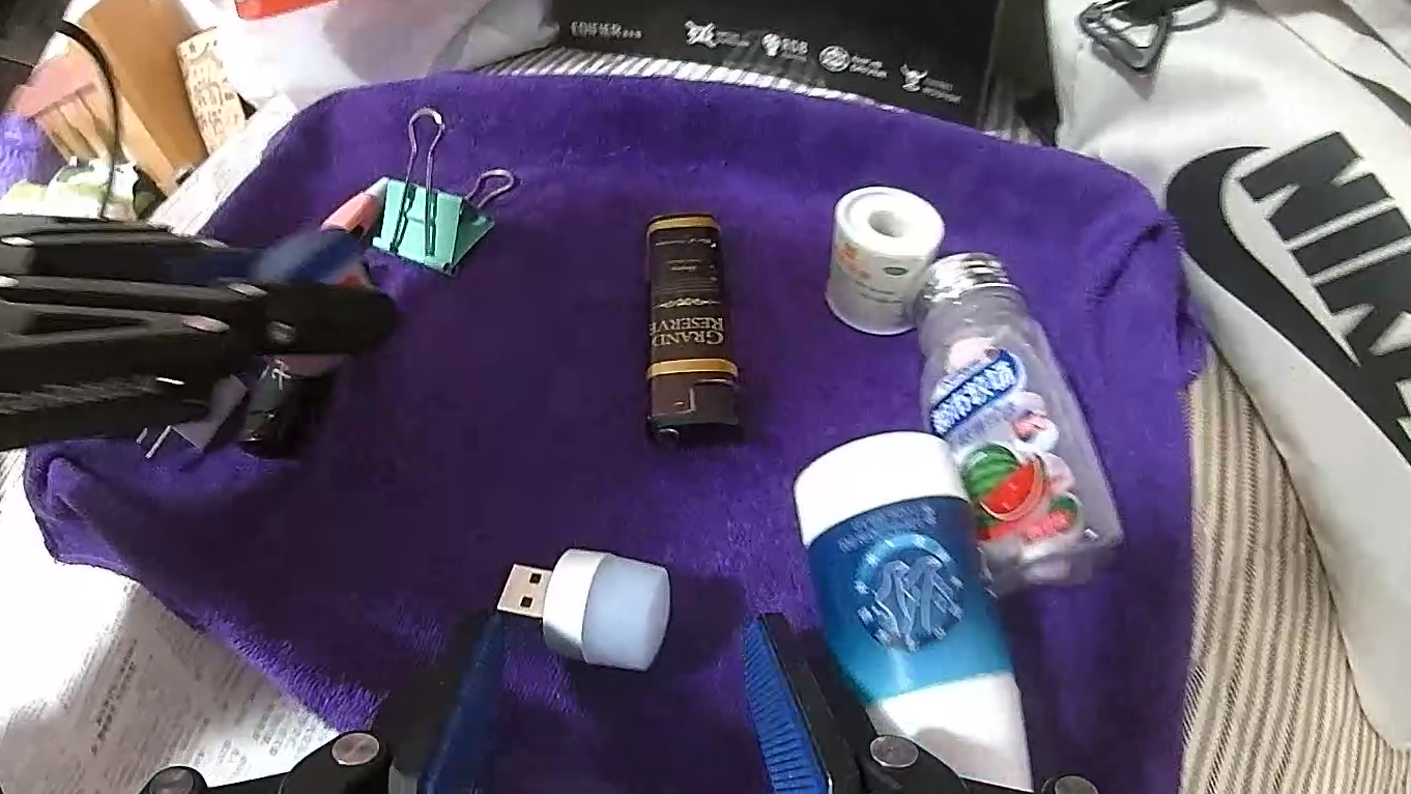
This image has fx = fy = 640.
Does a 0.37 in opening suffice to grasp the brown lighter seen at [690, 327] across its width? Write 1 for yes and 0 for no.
0
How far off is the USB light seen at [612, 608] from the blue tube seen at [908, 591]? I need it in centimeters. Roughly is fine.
6 cm.
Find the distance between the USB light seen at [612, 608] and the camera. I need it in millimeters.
121 mm.
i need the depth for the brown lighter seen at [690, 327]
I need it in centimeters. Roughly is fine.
16 cm.
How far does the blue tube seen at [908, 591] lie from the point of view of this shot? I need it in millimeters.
100 mm.
